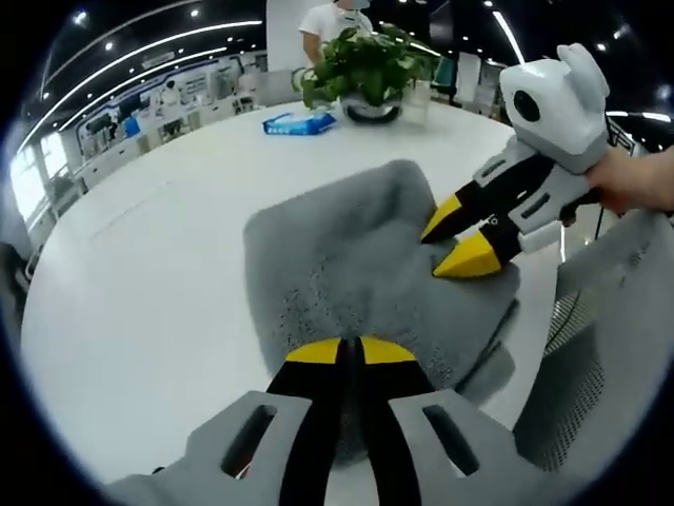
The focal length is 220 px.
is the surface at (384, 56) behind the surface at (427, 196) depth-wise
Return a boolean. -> true
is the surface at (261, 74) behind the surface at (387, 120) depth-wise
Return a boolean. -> true
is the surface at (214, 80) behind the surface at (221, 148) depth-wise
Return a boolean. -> true
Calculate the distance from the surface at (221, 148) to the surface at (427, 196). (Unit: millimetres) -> 509
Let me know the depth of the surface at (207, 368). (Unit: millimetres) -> 120
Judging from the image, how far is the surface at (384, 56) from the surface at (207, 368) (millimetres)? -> 652
